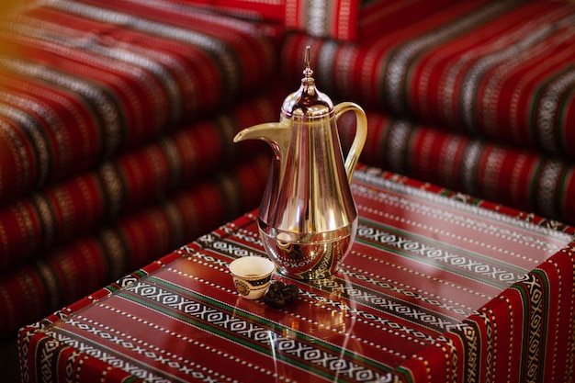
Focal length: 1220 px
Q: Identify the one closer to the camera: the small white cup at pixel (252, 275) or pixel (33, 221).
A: small white cup at pixel (252, 275)
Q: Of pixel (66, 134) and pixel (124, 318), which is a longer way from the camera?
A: pixel (66, 134)
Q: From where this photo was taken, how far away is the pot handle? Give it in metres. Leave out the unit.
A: 1.65
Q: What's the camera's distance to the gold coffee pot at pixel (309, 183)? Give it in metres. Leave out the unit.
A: 1.55
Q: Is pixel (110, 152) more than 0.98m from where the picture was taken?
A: Yes
